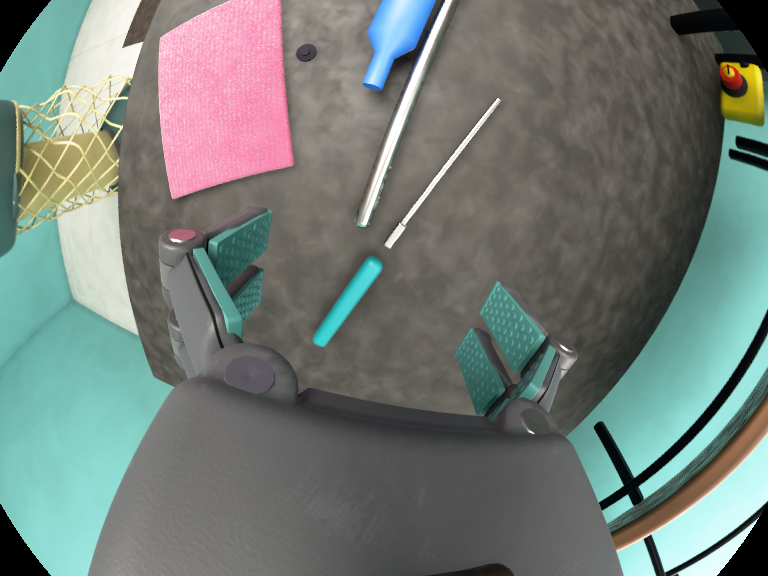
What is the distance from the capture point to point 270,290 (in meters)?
0.40

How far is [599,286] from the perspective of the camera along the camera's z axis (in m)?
0.41

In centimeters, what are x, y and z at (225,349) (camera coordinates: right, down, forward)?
(-2.7, 1.0, 3.8)

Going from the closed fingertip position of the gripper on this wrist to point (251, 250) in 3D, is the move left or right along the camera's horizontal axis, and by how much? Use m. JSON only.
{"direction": "left", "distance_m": 0.050}

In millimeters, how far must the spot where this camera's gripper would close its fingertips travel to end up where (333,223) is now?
249

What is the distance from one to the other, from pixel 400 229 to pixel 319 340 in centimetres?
21.6

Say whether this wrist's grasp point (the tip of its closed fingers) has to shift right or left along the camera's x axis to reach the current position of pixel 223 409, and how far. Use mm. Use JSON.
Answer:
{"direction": "left", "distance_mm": 17}

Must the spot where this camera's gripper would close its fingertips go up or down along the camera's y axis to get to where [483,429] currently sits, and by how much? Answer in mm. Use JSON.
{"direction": "down", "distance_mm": 26}

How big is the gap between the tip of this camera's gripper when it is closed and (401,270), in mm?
262

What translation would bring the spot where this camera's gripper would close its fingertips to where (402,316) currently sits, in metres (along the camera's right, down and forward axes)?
(0.034, 0.044, 0.297)

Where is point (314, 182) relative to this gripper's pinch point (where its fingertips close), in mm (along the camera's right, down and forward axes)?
(-88, -142, 196)

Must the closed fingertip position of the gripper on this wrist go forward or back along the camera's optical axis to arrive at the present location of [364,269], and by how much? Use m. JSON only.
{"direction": "forward", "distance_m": 0.231}

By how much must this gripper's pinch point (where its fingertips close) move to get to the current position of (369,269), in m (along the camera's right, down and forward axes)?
(-0.015, -0.027, 0.229)

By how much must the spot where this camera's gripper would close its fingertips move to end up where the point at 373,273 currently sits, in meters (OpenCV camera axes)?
(-0.010, -0.021, 0.232)

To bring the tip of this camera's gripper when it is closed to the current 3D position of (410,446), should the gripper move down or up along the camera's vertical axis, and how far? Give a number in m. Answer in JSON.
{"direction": "down", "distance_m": 0.021}

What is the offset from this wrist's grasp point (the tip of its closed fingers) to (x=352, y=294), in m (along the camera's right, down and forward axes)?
(-0.041, 0.008, 0.246)

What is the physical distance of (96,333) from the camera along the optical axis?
1.16 metres

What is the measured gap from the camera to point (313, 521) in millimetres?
20
